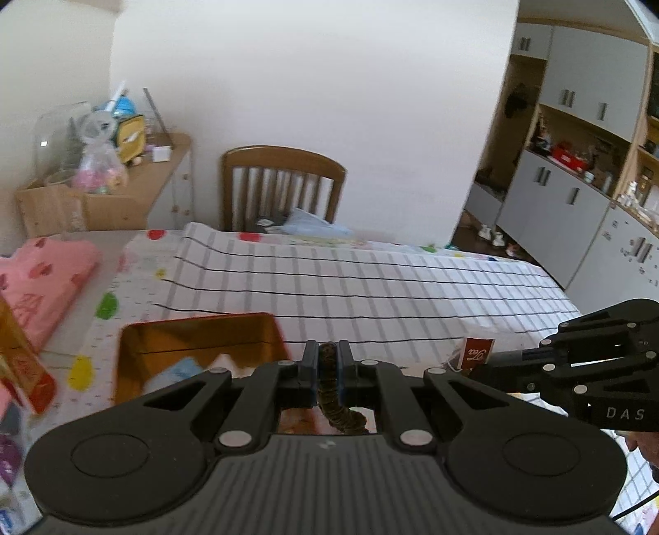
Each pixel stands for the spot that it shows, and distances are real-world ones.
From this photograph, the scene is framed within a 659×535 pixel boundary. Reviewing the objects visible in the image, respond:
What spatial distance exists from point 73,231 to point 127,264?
20.0 cm

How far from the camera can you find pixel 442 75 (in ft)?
3.312

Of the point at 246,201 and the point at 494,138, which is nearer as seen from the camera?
the point at 246,201

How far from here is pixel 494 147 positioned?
2.721 m

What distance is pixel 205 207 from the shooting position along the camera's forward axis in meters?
1.163

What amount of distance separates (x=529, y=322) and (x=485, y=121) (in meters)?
1.095

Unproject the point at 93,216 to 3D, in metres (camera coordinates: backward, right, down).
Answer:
(-0.482, -0.467, -0.115)

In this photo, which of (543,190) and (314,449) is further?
(543,190)

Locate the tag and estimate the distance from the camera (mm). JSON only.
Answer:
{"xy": [477, 353], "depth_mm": 156}

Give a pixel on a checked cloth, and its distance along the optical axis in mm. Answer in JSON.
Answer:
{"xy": [371, 288], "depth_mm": 511}

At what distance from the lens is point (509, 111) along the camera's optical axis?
2.459 metres

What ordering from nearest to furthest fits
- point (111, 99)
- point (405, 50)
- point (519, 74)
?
point (111, 99) → point (405, 50) → point (519, 74)

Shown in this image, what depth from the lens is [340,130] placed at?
1099 mm

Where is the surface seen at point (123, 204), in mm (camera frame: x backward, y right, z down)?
(-502, -399, -137)

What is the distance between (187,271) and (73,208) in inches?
12.15

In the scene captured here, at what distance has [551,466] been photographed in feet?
0.133

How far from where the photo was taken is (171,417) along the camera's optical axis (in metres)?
0.062

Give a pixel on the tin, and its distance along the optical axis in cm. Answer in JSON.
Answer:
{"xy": [198, 329], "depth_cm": 32.1}

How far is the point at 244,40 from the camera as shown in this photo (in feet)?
2.652

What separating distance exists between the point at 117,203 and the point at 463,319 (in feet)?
2.242

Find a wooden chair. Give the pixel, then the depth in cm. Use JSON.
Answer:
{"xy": [284, 185], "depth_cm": 113.4}
